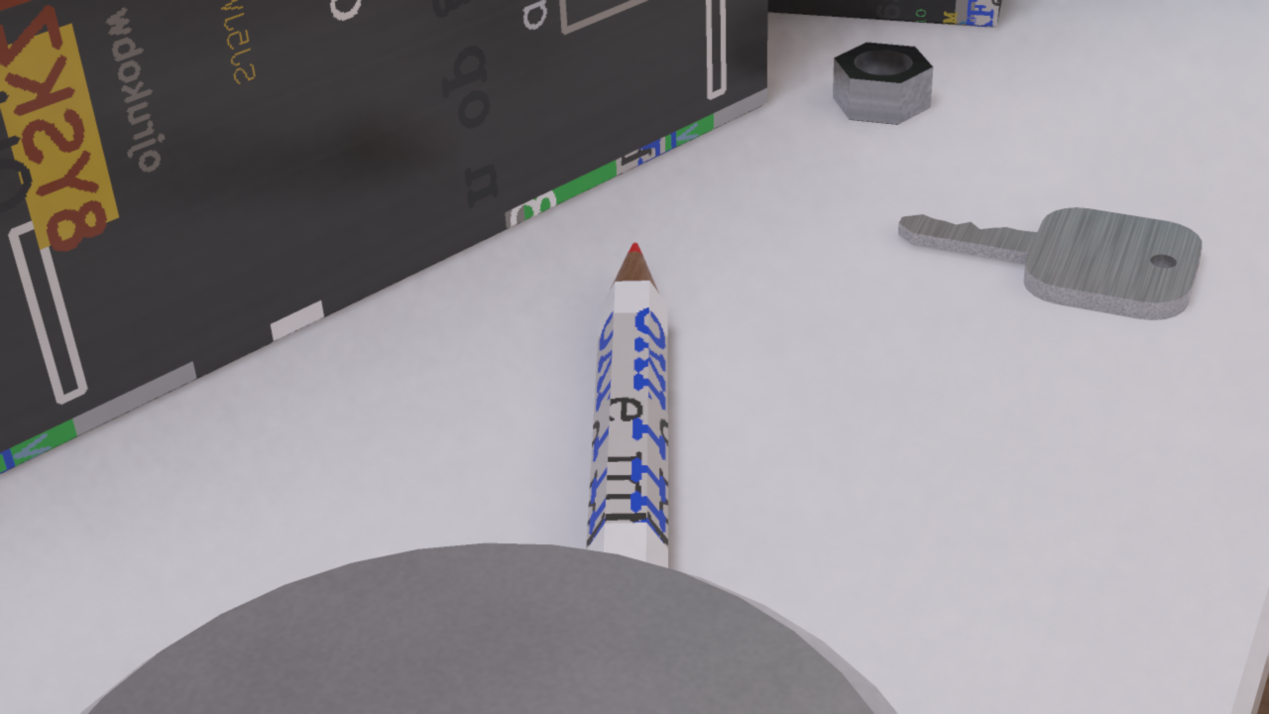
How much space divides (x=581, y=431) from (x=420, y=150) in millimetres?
56

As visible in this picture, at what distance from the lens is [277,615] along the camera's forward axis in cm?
16.3

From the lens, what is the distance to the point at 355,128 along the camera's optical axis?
0.842ft

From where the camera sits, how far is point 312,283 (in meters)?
0.26

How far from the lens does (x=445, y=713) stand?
152 millimetres

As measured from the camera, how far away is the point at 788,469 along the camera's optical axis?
0.23 metres

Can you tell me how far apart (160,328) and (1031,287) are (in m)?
0.13

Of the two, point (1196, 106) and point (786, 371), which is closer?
point (786, 371)

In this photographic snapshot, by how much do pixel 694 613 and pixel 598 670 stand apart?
1.1cm

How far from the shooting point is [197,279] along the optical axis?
0.25 meters

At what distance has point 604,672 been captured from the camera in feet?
0.51

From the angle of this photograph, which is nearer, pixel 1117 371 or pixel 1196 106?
pixel 1117 371

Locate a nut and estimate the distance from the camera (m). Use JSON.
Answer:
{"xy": [882, 82], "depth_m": 0.310}

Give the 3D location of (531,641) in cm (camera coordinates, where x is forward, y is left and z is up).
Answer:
(15.9, 1.0, -2.6)

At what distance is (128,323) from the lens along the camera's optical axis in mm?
243

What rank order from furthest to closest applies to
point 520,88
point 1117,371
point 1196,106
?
point 1196,106 → point 520,88 → point 1117,371

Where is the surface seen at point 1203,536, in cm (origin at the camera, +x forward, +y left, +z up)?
(21.9, -7.3, -2.3)

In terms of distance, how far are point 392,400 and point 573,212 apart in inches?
2.29
